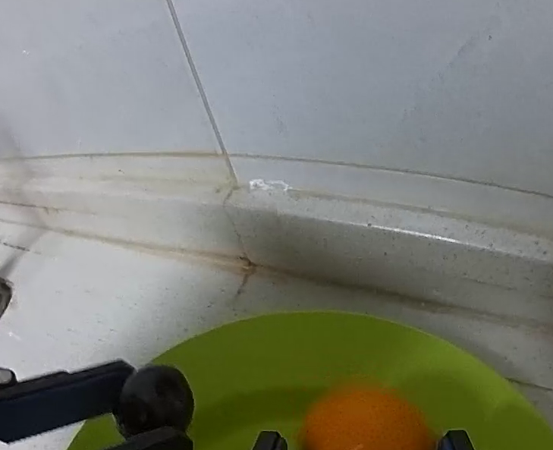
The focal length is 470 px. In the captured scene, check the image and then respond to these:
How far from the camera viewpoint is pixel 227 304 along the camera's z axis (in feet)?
0.787

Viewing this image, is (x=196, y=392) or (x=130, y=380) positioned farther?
(x=196, y=392)

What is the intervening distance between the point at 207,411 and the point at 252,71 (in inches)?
5.47

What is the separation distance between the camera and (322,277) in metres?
0.230

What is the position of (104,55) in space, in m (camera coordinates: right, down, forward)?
(-0.086, -0.086, 0.210)

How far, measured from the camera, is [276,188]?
0.221 meters

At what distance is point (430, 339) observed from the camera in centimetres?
16.8

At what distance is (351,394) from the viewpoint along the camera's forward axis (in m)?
0.103

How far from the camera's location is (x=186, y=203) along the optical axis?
0.803 feet

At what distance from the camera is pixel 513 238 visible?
0.540ft

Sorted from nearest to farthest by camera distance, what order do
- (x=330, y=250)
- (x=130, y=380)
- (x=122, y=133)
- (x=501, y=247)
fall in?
(x=130, y=380), (x=501, y=247), (x=330, y=250), (x=122, y=133)

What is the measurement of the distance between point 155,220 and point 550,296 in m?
0.211

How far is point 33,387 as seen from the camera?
0.422 feet

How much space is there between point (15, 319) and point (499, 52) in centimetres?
32.0

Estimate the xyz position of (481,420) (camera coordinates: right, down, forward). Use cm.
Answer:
(7.1, 6.8, 14.2)

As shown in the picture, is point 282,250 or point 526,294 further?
point 282,250

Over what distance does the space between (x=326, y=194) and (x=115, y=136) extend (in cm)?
12.9
